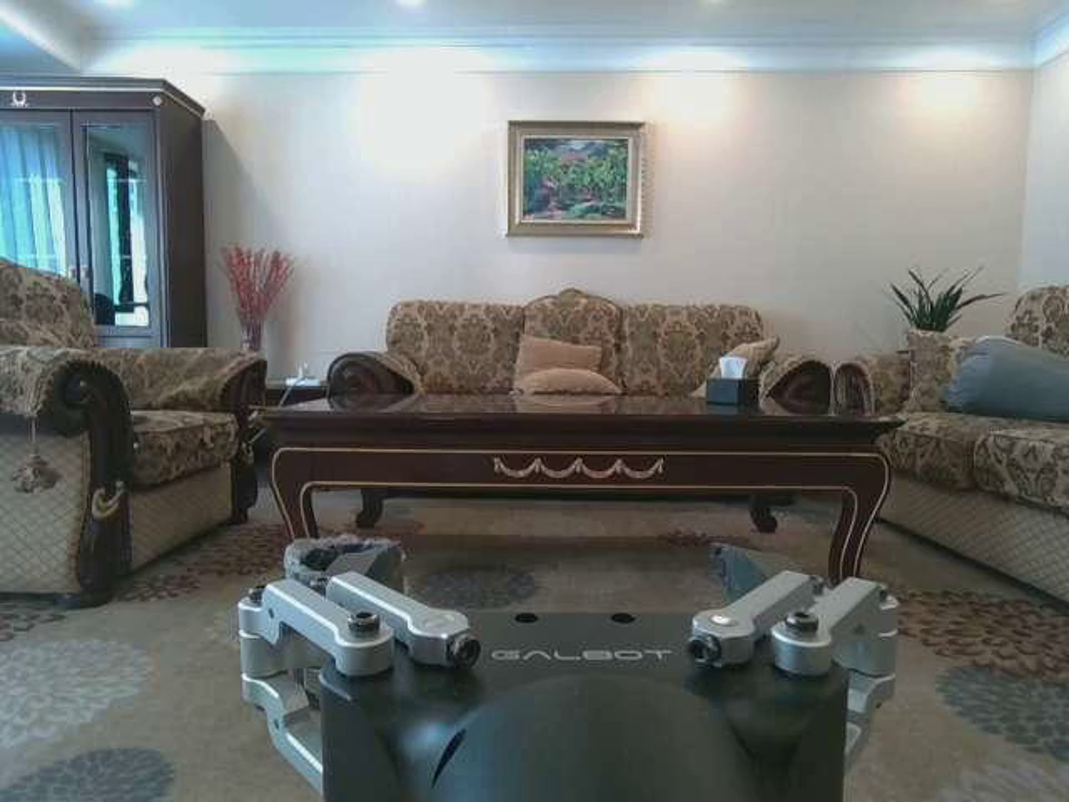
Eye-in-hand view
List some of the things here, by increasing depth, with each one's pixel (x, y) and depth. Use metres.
patterned sofa: [111, 460]; 1.732 m
patterned sofa: [994, 492]; 1.914 m
dark tissue box: [744, 393]; 2.081 m
gray cushion: [1008, 378]; 2.153 m
beige pillow: [936, 358]; 2.515 m
beige pillow: [550, 380]; 3.037 m
beige pillow: [757, 355]; 3.107 m
beige pillow: [535, 353]; 3.506 m
dark wooden cabinet: [101, 179]; 3.528 m
patterned sofa: [431, 346]; 3.589 m
green potted plant: [927, 308]; 3.632 m
red dried flower: [256, 278]; 3.788 m
framed painting: [565, 177]; 3.824 m

